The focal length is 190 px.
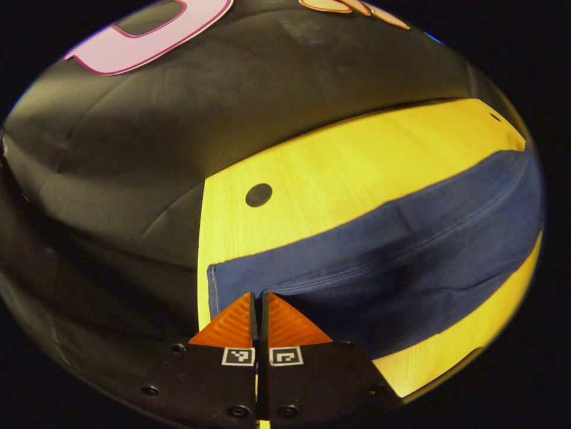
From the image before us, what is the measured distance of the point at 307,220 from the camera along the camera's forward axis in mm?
273

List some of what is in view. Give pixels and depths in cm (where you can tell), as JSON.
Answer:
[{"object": "yellow wooden table", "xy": [332, 173], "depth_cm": 30.3}, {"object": "dark blue jeans", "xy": [385, 263]}]

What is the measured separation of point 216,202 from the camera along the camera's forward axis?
14.27 inches

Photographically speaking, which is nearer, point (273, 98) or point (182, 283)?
point (273, 98)

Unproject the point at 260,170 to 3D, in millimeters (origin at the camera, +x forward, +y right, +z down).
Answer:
(368, -48, -99)

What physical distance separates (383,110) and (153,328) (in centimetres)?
93.8

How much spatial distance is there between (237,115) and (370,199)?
0.280 meters

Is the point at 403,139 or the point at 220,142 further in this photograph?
the point at 220,142

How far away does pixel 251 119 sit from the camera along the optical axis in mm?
317

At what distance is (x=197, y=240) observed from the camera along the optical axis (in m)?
0.555

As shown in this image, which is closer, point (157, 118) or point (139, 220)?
point (157, 118)

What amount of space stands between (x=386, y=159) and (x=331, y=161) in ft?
0.330

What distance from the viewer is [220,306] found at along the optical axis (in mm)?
224

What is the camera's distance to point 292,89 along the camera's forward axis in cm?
27.4

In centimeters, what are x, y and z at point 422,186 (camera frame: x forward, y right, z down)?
(23.3, 21.0, -4.9)

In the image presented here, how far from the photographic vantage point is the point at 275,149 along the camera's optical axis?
39.1 cm

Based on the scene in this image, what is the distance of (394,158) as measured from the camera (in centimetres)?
27.6
